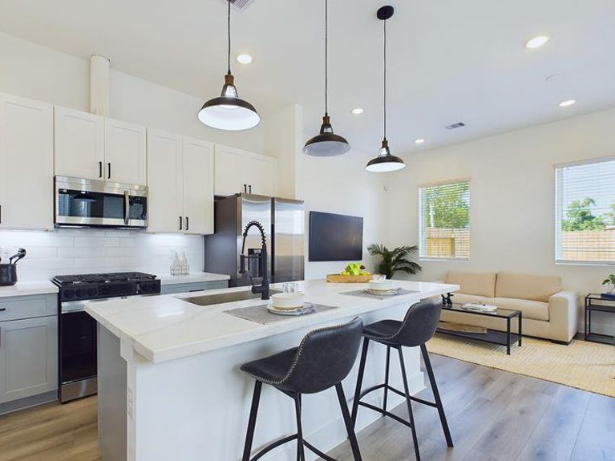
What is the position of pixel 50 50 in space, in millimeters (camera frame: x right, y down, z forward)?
(-2484, -1738, 3014)

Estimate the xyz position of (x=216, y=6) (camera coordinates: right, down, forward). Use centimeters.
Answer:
(-72, -175, 256)

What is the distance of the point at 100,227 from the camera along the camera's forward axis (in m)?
3.01

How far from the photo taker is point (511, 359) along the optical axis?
3.97 m

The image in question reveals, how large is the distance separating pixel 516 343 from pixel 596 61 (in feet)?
10.7

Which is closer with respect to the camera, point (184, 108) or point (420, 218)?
point (184, 108)

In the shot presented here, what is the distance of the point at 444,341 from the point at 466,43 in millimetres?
3493

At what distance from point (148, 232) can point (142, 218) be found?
0.79 ft

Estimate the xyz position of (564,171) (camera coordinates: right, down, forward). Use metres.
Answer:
(3.77, -0.88, 5.38)

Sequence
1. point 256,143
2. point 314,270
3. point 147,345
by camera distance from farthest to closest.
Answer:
point 314,270 → point 256,143 → point 147,345

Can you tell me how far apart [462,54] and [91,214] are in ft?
12.6

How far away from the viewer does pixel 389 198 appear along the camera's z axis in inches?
287

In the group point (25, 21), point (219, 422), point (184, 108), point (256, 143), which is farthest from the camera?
point (256, 143)

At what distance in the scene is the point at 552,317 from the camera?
15.3 feet

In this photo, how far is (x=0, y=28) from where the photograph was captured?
8.81ft

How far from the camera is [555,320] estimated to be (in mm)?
4638

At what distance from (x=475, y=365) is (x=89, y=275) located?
4025 mm

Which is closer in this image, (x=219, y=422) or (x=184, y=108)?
(x=219, y=422)

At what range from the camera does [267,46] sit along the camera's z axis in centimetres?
312

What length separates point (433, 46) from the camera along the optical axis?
10.6ft

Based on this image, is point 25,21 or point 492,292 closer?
point 25,21

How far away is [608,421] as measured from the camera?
106 inches

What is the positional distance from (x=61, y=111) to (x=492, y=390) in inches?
179
